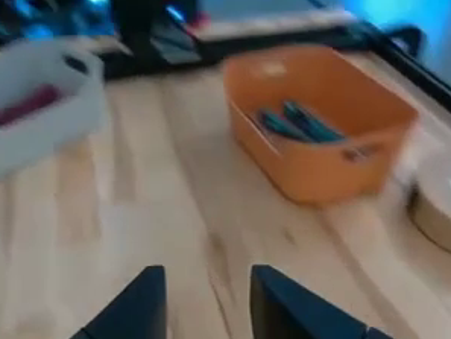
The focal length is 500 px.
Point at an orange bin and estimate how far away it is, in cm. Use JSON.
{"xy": [321, 172], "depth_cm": 45.5}
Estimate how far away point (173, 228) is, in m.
0.478
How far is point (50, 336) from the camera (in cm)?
38.6
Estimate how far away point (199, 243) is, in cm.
46.0
